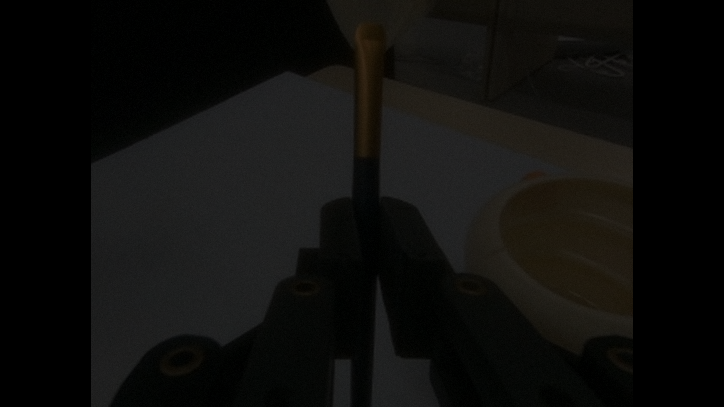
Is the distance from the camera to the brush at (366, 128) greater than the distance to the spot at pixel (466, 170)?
No
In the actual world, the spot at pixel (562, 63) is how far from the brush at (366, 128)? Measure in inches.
88.0
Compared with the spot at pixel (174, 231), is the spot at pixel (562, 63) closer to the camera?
No
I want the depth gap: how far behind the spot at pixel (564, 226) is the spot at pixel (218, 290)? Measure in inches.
2.7
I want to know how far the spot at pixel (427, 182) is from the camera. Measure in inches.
14.0
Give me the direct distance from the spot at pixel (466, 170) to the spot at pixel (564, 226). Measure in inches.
6.1
